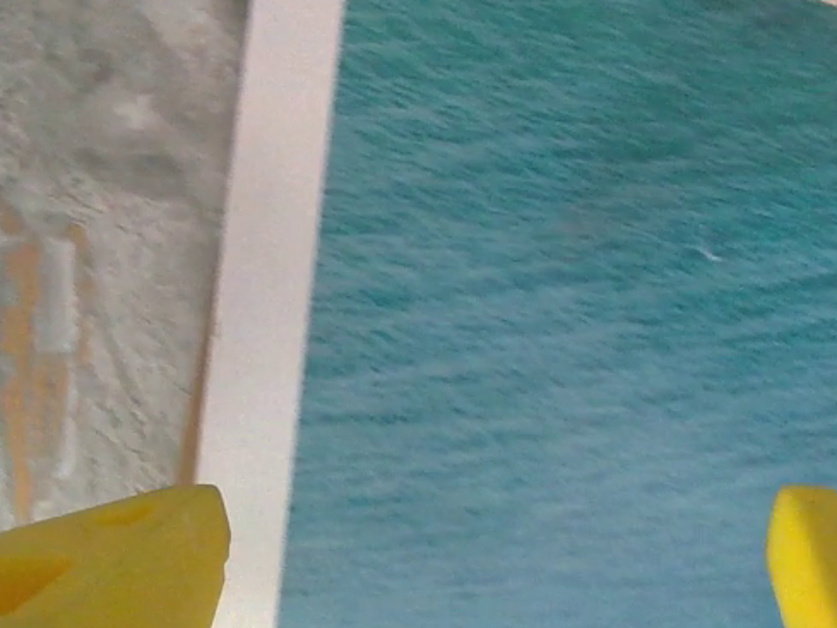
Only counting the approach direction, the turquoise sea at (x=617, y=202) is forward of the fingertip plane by 2.6 in.
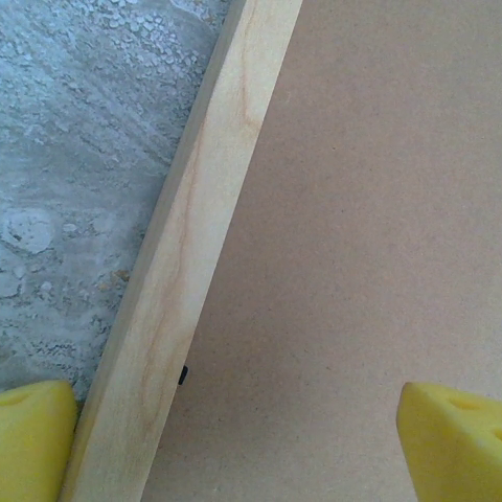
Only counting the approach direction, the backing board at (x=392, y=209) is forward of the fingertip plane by 2.7 in.
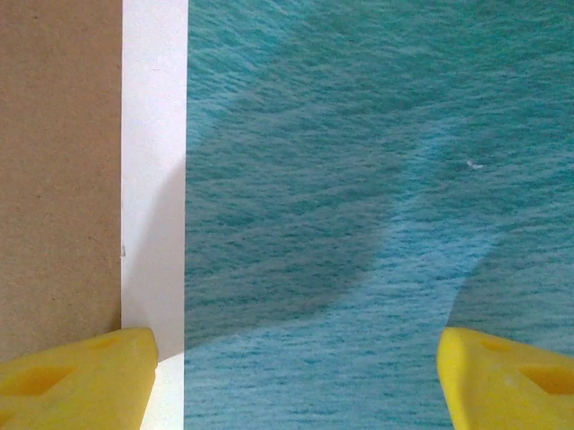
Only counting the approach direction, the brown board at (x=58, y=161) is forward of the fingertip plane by 0.5 in.
